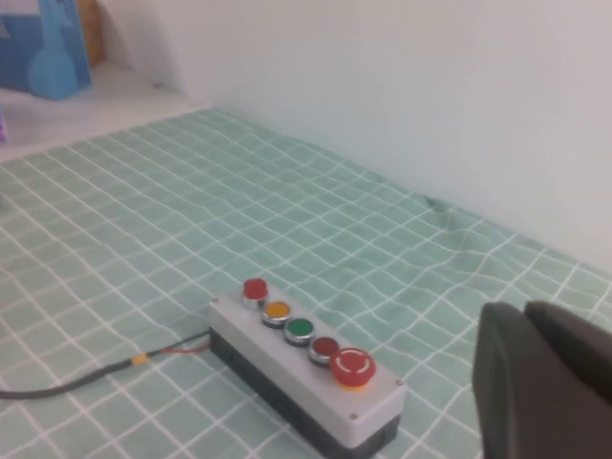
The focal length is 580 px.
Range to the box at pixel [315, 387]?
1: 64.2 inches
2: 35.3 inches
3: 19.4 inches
3: 19.4 inches
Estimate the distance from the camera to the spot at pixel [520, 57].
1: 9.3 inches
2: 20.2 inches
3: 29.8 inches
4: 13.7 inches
3: 29.8 inches
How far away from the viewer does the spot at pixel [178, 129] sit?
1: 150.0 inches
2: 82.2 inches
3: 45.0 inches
3: 45.0 inches
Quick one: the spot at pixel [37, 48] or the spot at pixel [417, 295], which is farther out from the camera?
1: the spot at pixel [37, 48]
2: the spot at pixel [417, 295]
1: the spot at pixel [37, 48]
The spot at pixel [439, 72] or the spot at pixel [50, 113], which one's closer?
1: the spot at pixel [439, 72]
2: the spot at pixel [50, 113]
1: the spot at pixel [439, 72]
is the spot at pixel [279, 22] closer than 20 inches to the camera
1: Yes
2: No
2: No
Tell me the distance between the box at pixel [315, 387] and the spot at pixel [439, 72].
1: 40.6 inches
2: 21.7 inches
2: 21.7 inches
